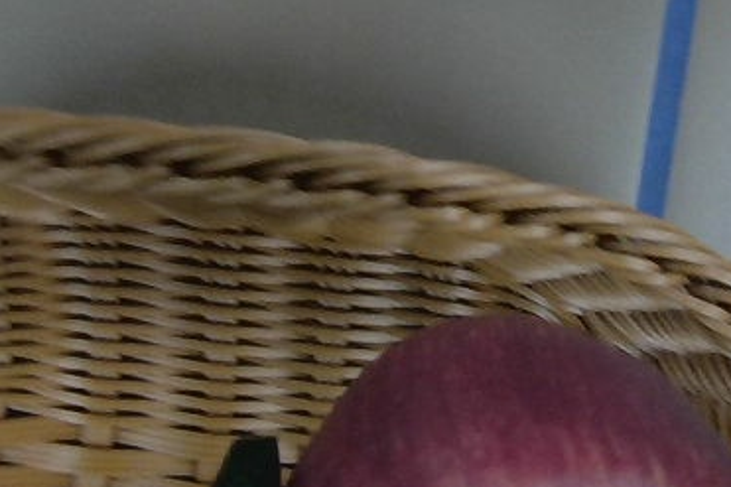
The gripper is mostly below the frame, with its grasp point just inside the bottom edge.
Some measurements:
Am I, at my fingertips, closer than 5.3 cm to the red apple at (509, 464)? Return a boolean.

true

